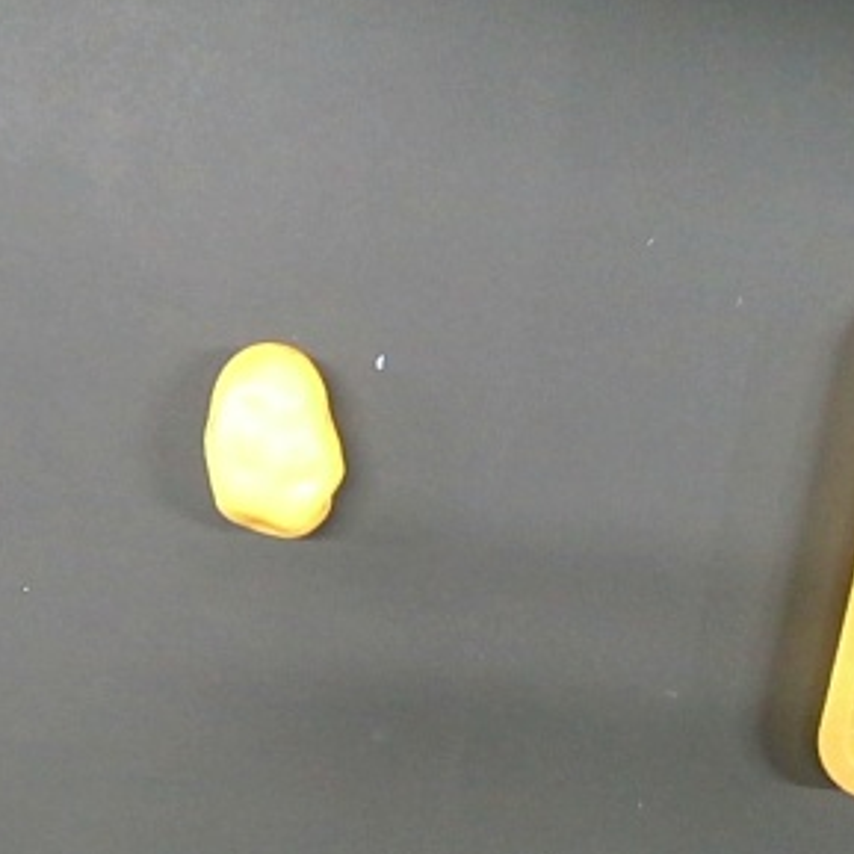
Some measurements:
The potato at x=273, y=438 is roughly 6.6 cm across.
Looking through the camera, the potato at x=273, y=438 is about 53.7 cm away.
Lengthwise, the potato at x=273, y=438 comes in at around 9.7 cm.
